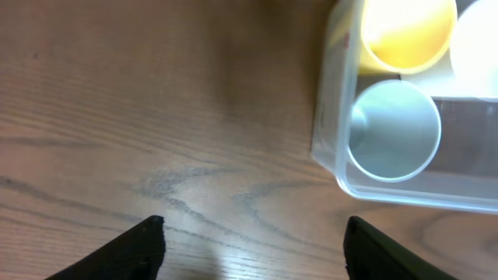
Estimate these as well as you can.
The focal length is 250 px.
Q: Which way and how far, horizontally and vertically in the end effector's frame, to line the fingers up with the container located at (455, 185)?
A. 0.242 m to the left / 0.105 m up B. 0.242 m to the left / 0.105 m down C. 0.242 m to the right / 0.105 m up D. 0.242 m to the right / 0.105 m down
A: D
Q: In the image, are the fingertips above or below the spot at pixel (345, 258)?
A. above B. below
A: A
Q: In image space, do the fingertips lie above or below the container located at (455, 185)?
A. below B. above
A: A
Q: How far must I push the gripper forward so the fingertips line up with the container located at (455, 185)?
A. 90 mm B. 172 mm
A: B
